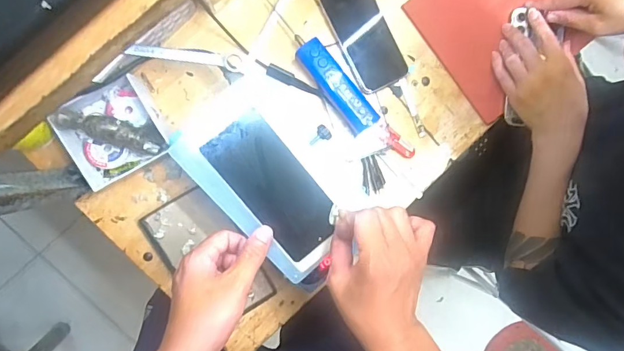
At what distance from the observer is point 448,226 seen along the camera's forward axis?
2.590ft

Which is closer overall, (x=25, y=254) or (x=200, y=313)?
(x=200, y=313)

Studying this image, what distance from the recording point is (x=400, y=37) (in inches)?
22.20

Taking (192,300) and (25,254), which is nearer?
(192,300)

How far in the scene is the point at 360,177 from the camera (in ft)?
1.87

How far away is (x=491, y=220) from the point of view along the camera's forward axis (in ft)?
2.44

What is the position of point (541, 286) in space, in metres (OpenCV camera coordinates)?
(0.290, 0.140, 0.521)

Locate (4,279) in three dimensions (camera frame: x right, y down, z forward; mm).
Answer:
(-854, 290, 1266)

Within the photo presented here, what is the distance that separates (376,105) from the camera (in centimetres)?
57.1

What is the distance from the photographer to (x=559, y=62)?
1.686 ft

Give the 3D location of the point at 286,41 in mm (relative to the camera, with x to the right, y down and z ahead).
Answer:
(-31, -170, 550)

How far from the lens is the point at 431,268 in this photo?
1.34 meters

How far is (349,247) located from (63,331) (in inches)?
45.92

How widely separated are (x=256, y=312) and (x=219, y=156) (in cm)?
25.4

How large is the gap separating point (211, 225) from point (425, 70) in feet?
1.17

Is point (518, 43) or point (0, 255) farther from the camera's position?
point (0, 255)

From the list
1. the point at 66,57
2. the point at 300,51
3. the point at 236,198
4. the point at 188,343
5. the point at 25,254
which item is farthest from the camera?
the point at 25,254

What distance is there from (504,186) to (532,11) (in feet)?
0.98

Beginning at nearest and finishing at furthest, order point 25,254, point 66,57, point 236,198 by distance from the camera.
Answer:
point 66,57 → point 236,198 → point 25,254

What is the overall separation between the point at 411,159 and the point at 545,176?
0.18m

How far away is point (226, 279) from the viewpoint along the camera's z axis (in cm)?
39.5

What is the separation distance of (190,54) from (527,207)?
0.49 m

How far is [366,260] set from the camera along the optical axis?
36.5cm
